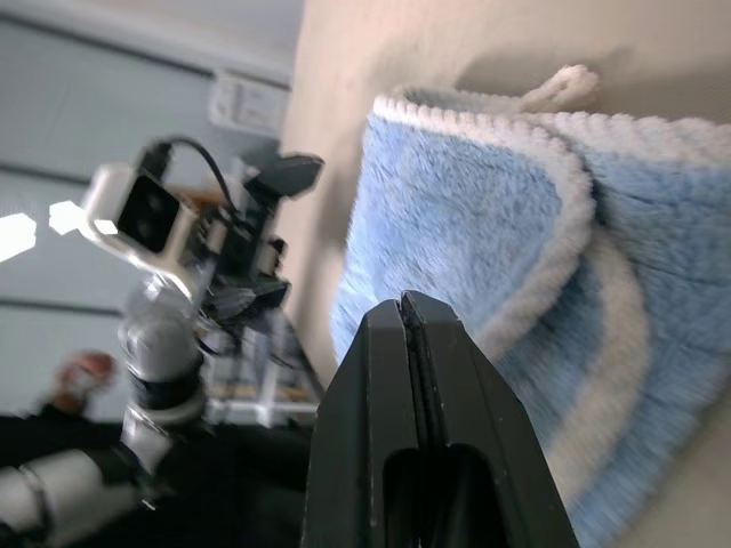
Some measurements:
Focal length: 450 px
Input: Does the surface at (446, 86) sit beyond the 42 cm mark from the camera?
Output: nope
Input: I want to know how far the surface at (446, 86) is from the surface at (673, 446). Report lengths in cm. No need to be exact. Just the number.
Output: 16
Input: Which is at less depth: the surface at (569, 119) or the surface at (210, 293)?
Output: surface at (569, 119)
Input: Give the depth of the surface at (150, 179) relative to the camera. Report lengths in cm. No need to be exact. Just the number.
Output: 27
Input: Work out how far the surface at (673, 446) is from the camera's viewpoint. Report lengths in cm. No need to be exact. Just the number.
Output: 9
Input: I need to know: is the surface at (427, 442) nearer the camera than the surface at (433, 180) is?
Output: yep
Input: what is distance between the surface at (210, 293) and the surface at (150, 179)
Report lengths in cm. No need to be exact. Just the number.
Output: 8
